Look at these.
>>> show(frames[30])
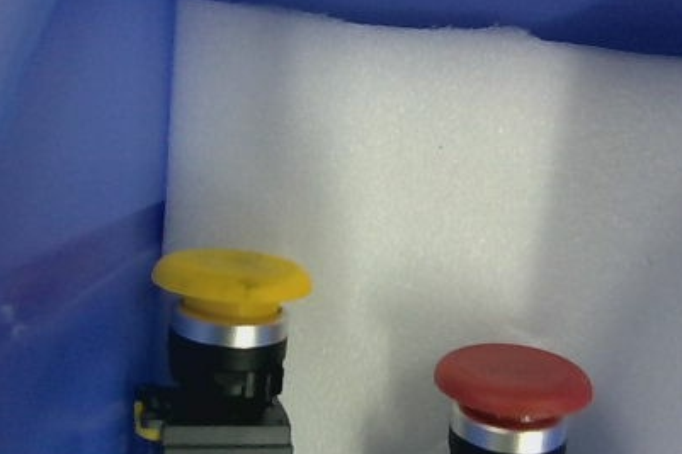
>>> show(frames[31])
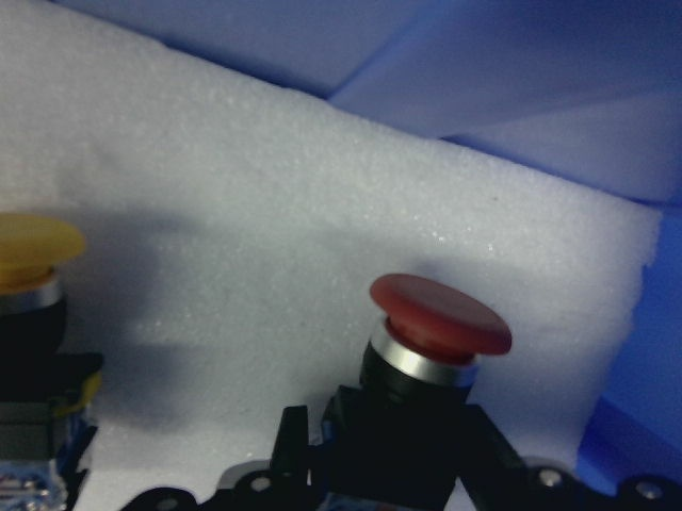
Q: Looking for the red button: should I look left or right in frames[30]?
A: Right
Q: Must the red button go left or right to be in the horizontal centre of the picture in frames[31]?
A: Left
